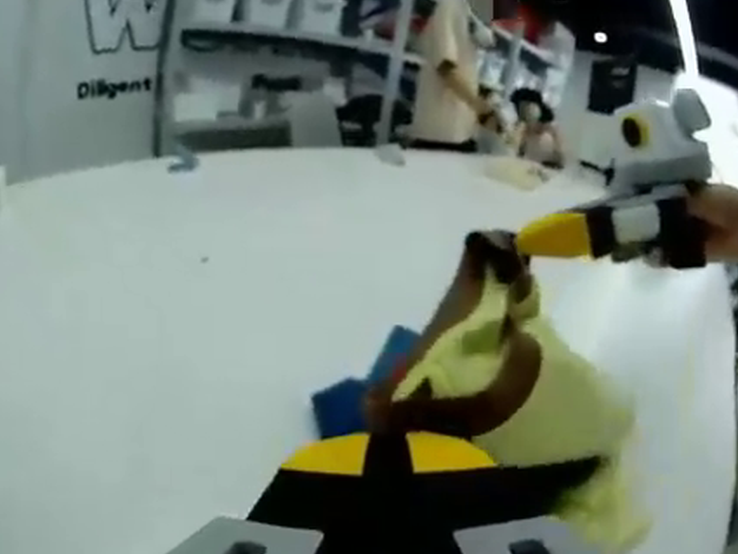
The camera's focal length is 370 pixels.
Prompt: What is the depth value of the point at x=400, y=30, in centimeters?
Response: About 214.0 centimeters.

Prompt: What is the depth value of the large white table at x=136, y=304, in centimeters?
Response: About 32.1 centimeters.

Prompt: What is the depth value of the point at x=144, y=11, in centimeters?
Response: About 160.3 centimeters.

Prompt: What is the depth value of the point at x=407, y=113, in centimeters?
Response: About 278.0 centimeters.

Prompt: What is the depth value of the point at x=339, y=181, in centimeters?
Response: About 80.0 centimeters.

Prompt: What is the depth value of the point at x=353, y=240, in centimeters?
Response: About 53.0 centimeters.

